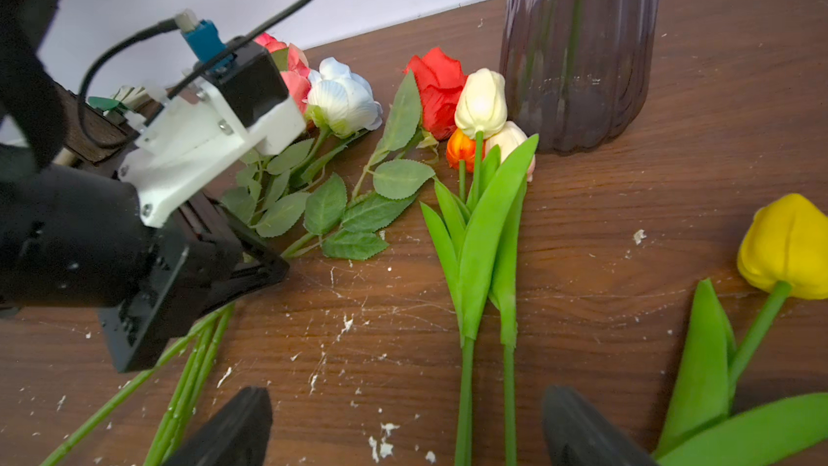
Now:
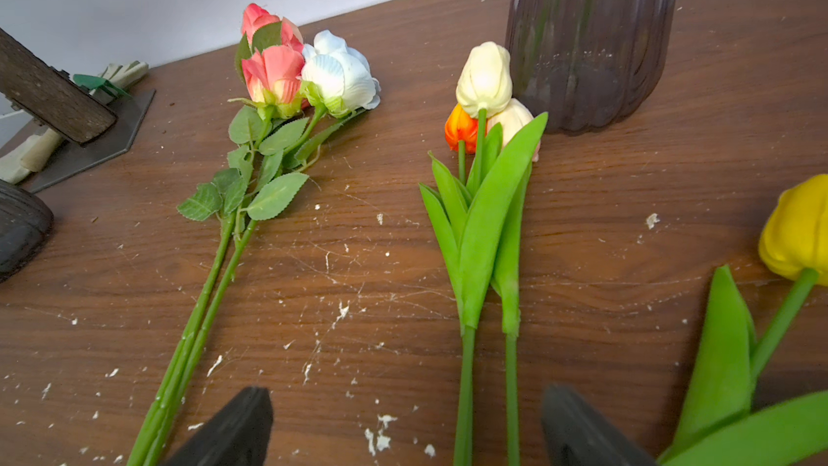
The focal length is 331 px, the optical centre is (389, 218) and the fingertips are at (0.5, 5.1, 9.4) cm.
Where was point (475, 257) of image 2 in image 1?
[473, 271]
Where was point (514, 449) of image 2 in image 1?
[512, 452]
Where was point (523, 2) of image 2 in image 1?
[515, 29]
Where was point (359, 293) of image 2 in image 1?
[363, 306]
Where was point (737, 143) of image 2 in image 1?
[718, 163]
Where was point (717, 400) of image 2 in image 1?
[698, 405]
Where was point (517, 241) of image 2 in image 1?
[513, 256]
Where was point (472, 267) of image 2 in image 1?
[471, 281]
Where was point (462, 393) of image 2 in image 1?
[462, 398]
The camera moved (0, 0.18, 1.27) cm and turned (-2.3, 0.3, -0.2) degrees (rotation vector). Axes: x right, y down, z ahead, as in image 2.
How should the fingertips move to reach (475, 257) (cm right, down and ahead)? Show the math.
Match in image 1: (473, 271)
Lens distortion: small
Without the rotation = (473, 271) rotated by (2.3, -0.3, 0.2) degrees = (471, 258)
Shift in x = 471 - 475 = -4 px, too small to triangulate
Depth: about 17.6 cm
Right of the camera: about 4.5 cm
Down from the camera: about 1.9 cm
From the fingertips = (right, down, depth) - fingertips = (4.5, 1.9, 17.6) - (0.5, 5.1, 9.4) = (4.0, -3.2, 8.2) cm
Between the fingers? no
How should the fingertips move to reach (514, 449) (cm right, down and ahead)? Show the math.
Match in image 1: (512, 452)
Lens distortion: small
Without the rotation = (512, 452) rotated by (2.3, -0.3, 0.2) degrees = (506, 433)
Shift in y = 433 - 449 = -16 px
Pixels from centre = 433 - 218 = 215 px
Depth = (focal length * move down - pixels from centre * move ahead) / shift = (331 * 0.18 - 215 * 1.27) / (-16) = (59.58 - 273.05) / (-16) = -213.47 / (-16) = 13.3 cm
Right of the camera: about 5.0 cm
Down from the camera: about 8.6 cm
From the fingertips = (right, down, depth) - fingertips = (5.0, 8.6, 13.3) - (0.5, 5.1, 9.4) = (4.5, 3.5, 3.9) cm
Between the fingers? no
